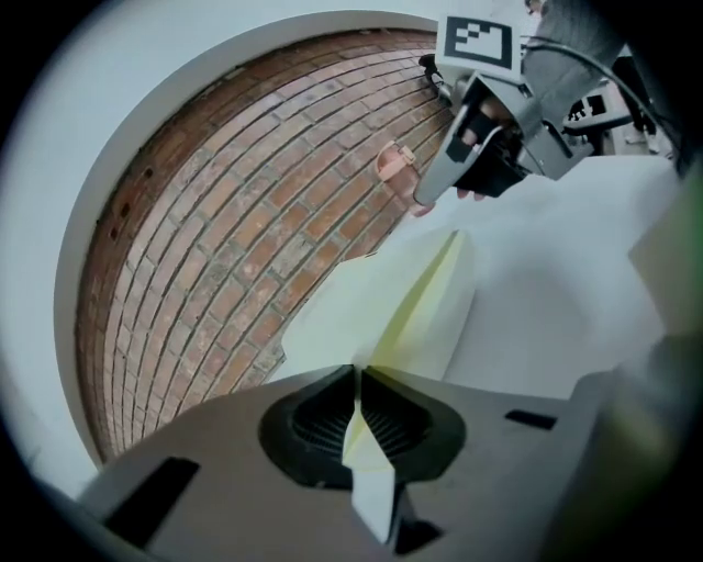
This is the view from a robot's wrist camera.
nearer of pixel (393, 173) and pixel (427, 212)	pixel (393, 173)
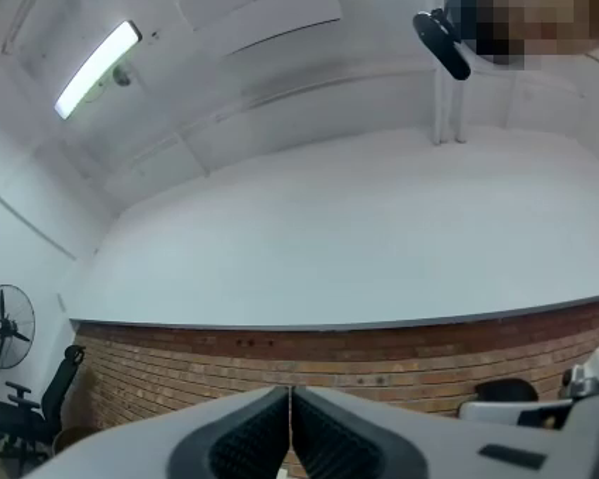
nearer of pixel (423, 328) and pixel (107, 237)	pixel (423, 328)
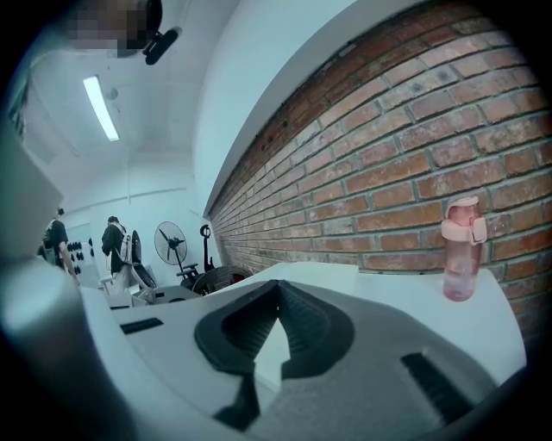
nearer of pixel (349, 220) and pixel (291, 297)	pixel (291, 297)
